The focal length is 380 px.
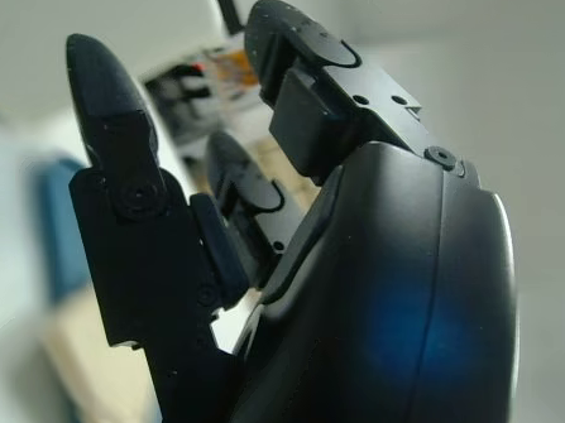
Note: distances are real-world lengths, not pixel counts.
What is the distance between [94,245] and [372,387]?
0.181ft

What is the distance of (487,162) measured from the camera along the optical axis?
3424mm

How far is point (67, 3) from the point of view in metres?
0.206

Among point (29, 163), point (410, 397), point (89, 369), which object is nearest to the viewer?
point (410, 397)

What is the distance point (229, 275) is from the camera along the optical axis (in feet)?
0.256

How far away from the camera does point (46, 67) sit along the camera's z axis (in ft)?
0.733

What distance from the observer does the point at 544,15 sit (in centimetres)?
270.3

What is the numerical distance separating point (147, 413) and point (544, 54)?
3376 mm

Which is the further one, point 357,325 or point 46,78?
point 46,78

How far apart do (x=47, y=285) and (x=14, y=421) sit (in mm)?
81

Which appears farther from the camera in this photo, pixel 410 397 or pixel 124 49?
pixel 124 49

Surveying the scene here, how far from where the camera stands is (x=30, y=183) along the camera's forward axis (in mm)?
246

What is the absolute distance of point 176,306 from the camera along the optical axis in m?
0.071

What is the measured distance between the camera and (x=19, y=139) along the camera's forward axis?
0.832ft

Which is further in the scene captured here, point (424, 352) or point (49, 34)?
point (49, 34)

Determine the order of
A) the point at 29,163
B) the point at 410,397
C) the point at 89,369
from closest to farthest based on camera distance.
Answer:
1. the point at 410,397
2. the point at 89,369
3. the point at 29,163

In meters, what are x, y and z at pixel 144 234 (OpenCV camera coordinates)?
(-0.027, 0.005, 0.073)

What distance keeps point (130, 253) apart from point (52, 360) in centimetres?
18.6

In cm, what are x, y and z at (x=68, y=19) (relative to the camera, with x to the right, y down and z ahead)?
(-12.2, -11.0, 21.1)

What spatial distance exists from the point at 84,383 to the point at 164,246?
6.44 inches

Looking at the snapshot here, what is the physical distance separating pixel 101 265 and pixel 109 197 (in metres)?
0.014

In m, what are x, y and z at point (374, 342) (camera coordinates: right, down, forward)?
(0.013, 0.019, 0.055)

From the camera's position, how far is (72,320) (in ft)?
0.653
